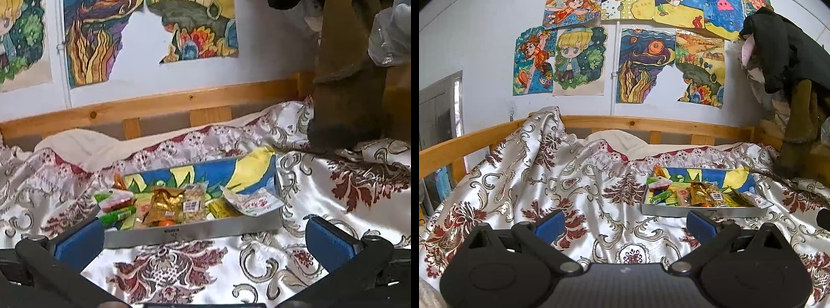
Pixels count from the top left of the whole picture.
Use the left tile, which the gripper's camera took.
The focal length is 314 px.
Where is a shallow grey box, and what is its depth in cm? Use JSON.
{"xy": [201, 229], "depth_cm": 45.8}
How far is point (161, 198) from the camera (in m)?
0.537
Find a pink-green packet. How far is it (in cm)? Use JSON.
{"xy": [114, 199], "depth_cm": 59.8}
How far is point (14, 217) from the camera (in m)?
0.532
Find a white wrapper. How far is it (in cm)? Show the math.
Position in the image: (253, 203)
Opposite edges: (226, 201), (282, 202)
Apparent size = sqrt((282 - 226)^2 + (202 - 201)^2) = 56 px
Real size: about 8.3 cm
Distance = focal length * real size / apparent size = 314 * 8.3 / 56 = 46.5 cm
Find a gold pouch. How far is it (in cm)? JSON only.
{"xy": [165, 203], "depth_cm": 52.7}
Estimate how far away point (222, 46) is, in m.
0.908
